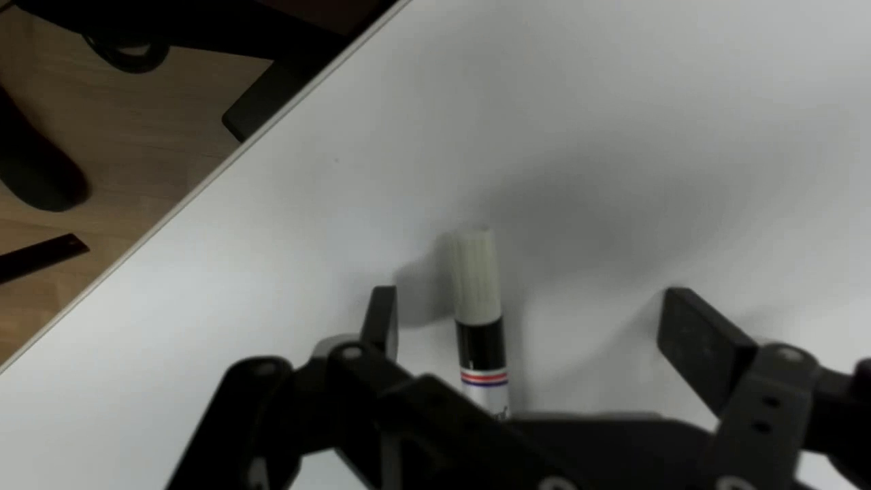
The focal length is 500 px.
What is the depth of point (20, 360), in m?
0.185
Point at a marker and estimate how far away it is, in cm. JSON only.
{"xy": [476, 297], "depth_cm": 15.4}
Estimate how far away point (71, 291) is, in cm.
103.6
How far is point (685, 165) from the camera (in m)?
0.149
